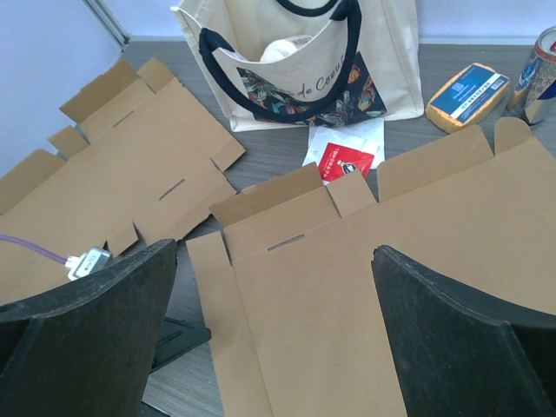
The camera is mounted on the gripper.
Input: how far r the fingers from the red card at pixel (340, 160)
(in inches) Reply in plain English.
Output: Measured from the fingertips, the red card at pixel (340, 160) is 16.5 in away.
